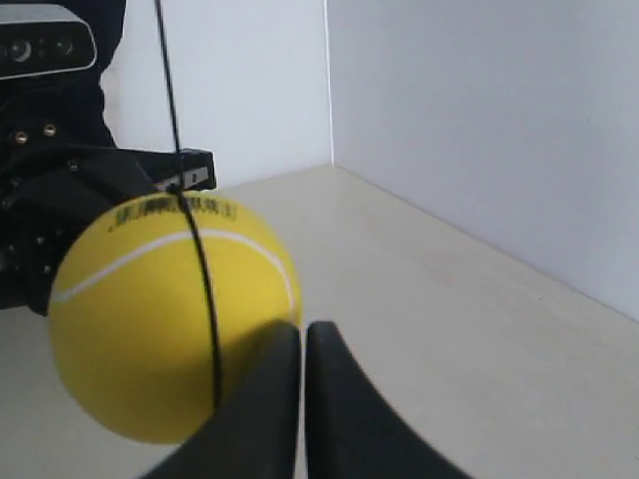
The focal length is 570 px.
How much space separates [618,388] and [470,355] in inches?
4.36

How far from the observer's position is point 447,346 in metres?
0.511

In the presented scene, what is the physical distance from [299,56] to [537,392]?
613mm

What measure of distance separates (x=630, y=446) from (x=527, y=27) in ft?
1.198

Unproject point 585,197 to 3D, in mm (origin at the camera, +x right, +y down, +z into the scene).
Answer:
(246, -40, 536)

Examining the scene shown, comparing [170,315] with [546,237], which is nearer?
[170,315]

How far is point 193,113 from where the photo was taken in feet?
2.712

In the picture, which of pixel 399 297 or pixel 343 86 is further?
pixel 343 86

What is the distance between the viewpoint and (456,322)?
54.3cm

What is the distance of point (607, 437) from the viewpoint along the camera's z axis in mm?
406

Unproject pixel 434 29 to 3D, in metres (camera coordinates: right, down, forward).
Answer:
(0.133, -0.242, 0.650)

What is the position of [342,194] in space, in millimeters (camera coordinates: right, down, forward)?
(34, -68, 865)

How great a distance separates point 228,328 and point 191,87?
75.1 cm

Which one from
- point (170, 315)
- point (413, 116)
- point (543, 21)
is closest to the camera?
point (170, 315)

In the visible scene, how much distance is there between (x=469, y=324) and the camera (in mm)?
540

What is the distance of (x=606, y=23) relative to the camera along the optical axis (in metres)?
0.462

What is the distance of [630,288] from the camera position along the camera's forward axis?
0.521 m

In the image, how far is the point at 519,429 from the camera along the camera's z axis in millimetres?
418

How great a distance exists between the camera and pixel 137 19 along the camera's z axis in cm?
74.1

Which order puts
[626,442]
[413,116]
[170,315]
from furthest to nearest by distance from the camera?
[413,116] → [626,442] → [170,315]

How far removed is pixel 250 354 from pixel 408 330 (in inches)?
17.07

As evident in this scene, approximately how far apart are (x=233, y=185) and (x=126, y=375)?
2.640 ft
